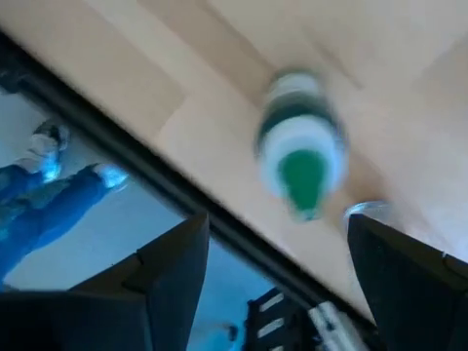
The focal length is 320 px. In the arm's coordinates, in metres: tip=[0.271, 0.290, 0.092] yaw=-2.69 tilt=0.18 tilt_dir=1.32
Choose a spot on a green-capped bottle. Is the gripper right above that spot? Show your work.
Green-capped bottle: pixel (297, 155)
Where the gripper would land: (288, 124)
Error right in the picture ≈ 0.004 m
Error up in the picture ≈ 0.024 m, after correcting for the viewing angle (in raw pixels, the point is below the landing spot)
Picture right, in the arm's axes = (cos(yaw), sin(yaw)) = (cos(-2.69), sin(-2.69)) = (-0.900, -0.436)
Picture up, in the arm's axes = (-sin(yaw), cos(yaw)) = (0.436, -0.900)
Move = error right * picture right + error up * picture up = 0.004 * (-0.900, -0.436) + 0.024 * (0.436, -0.900) = (0.007, -0.023) m
Target = tip + move = (0.271, 0.290) + (0.007, -0.023) = (0.278, 0.267) m
Length of the move = sqrt(0.007^2 + (-0.023)^2) = 0.024 m
Lined up (within 0.02 m)? 0.024 >= 0.02, so no
